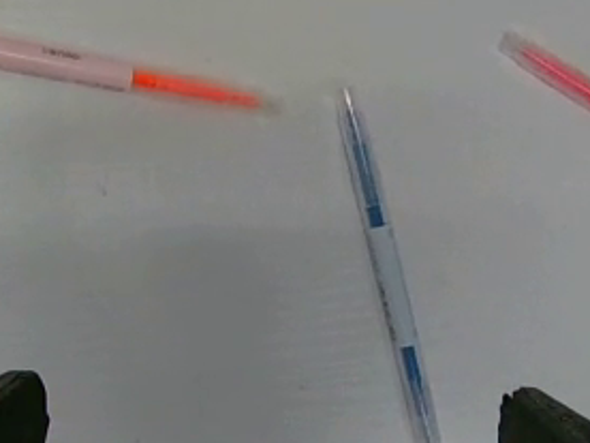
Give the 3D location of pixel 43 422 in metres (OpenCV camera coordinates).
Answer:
(-0.046, 0.037, 0.150)

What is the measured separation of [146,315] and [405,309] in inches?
3.95

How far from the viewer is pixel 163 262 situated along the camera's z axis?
0.298m

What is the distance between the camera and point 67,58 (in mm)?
283

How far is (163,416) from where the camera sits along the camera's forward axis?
0.299 m

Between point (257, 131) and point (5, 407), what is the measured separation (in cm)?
19.1

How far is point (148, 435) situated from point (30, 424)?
16.0 cm

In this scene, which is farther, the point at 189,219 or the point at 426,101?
the point at 426,101

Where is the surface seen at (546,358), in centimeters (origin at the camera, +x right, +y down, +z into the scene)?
(10.7, 5.8, 35.2)

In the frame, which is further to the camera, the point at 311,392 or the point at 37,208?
the point at 311,392

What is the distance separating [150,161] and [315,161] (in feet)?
0.200

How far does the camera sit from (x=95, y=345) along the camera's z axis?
29.1 centimetres

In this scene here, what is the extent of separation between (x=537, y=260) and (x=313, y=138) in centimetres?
11.0

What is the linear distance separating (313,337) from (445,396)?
6.4 cm

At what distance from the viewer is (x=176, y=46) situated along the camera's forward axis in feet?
0.977

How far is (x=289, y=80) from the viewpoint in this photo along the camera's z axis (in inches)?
12.27

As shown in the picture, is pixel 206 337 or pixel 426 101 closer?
pixel 206 337

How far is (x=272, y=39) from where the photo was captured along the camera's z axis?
309mm

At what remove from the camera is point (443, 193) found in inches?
13.12

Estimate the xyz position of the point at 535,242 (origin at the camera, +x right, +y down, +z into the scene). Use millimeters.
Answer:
(99, 9, 348)

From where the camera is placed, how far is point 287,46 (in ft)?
1.020
